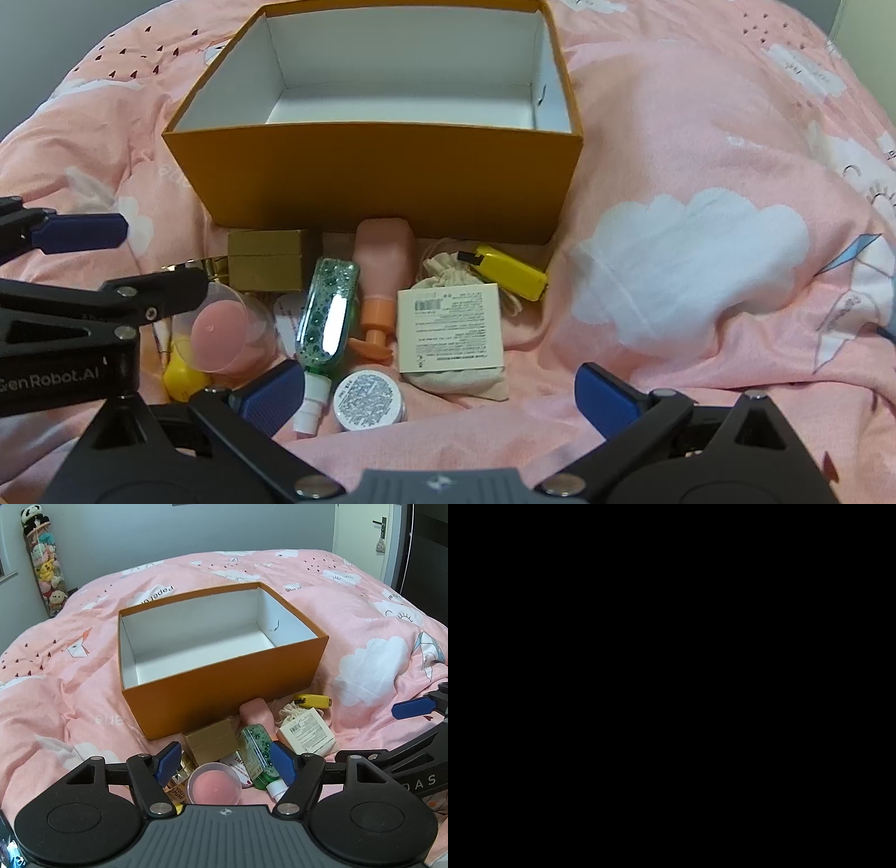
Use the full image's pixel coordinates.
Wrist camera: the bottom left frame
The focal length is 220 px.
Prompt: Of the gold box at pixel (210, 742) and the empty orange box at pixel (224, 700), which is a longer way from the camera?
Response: empty orange box

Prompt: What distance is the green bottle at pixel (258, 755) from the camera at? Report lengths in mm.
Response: 250

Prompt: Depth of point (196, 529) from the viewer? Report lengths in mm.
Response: 1712

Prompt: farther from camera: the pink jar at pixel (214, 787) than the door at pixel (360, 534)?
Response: No

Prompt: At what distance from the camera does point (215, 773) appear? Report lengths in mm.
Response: 241

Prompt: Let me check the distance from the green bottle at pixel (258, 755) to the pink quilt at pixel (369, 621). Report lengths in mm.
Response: 305

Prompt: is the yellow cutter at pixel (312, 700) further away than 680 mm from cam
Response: No

